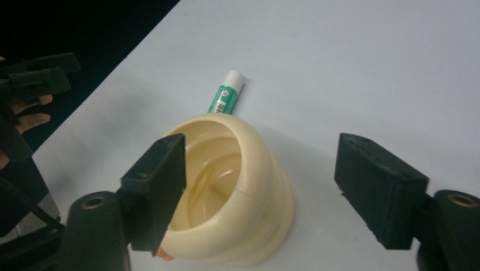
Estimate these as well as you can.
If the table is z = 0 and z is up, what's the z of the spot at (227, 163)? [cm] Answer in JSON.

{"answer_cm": 4.6}

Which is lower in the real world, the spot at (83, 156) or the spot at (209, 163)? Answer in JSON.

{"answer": "spot at (83, 156)"}

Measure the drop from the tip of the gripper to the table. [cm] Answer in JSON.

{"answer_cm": 12.8}

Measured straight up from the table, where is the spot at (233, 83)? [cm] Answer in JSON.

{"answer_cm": 2.3}

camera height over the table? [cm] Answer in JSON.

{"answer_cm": 22.1}

